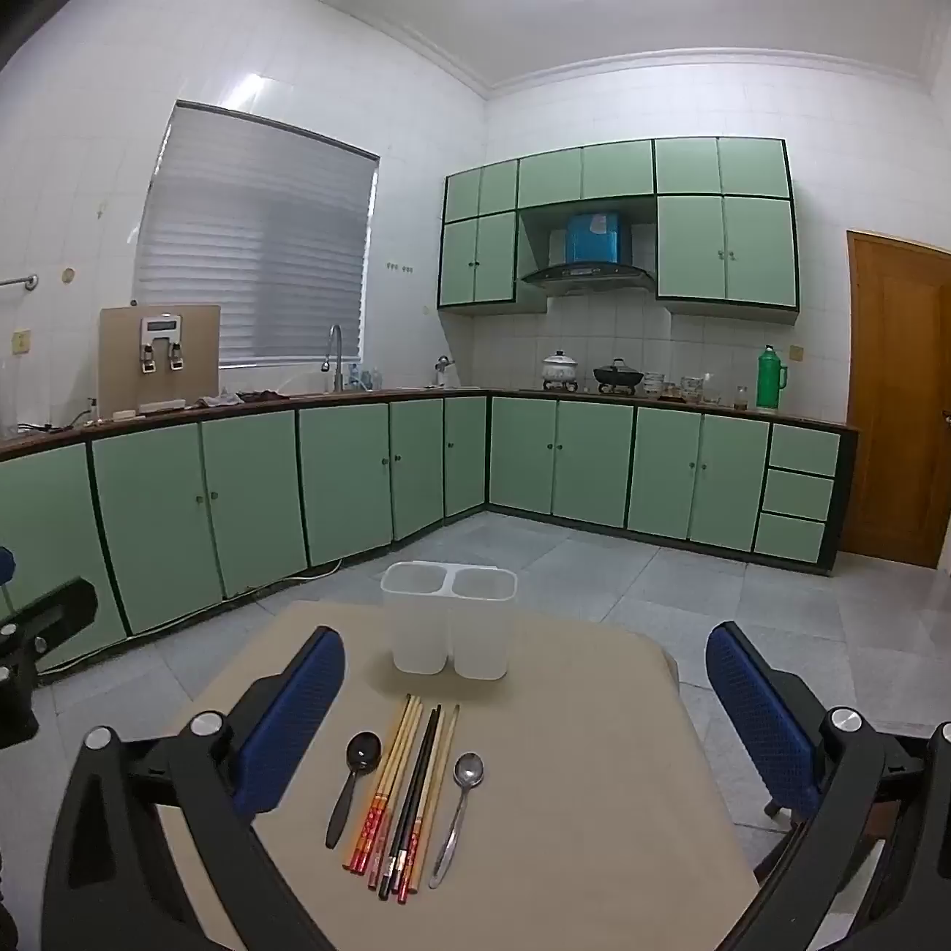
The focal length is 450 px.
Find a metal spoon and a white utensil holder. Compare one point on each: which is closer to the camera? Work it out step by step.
Metal spoon: pixel (470, 767), depth ≈ 36.5 cm
White utensil holder: pixel (445, 609), depth ≈ 47.6 cm
Comparison: 36.5 < 47.6
Closer to the camera: metal spoon
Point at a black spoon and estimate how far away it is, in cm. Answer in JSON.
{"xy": [364, 747], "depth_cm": 36.8}
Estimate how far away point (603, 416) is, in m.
2.429
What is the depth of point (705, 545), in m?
2.284
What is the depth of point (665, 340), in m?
2.655
